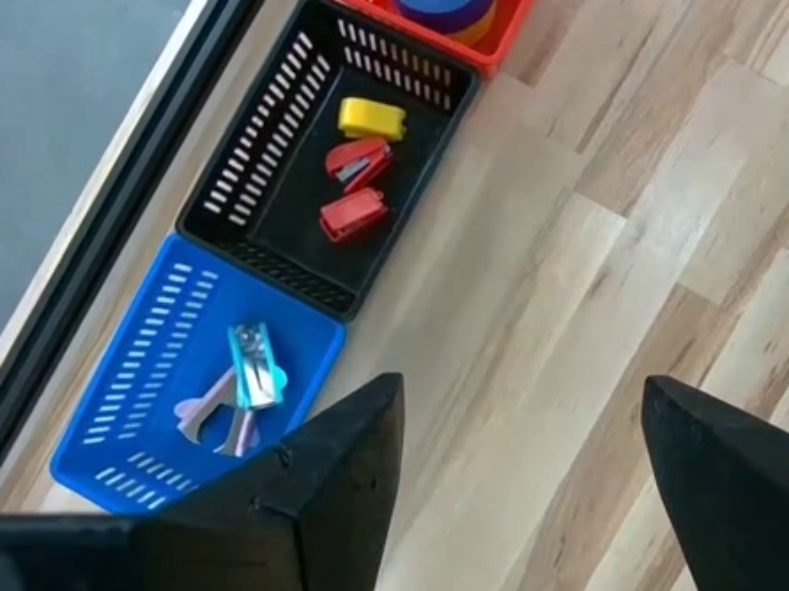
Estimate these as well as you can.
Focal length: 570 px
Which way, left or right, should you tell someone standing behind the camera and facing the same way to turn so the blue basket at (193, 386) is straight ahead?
Left.
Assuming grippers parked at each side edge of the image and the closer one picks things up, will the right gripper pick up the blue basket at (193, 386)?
No.
